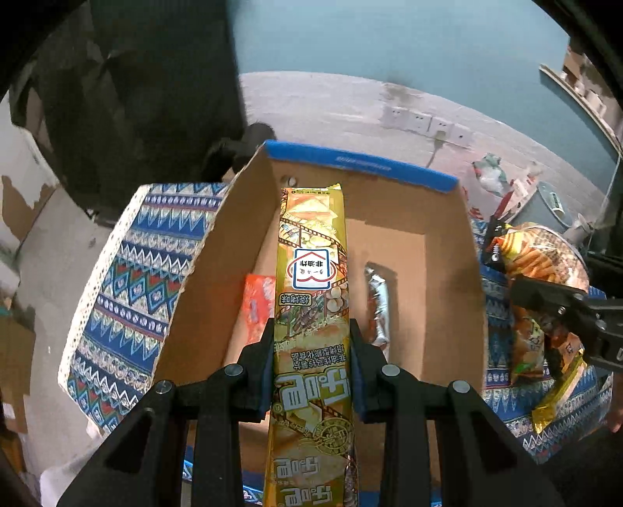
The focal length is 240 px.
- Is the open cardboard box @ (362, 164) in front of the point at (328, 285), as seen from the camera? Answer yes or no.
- No
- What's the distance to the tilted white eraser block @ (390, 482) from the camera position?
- Not in view
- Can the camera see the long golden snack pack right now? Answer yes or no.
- Yes
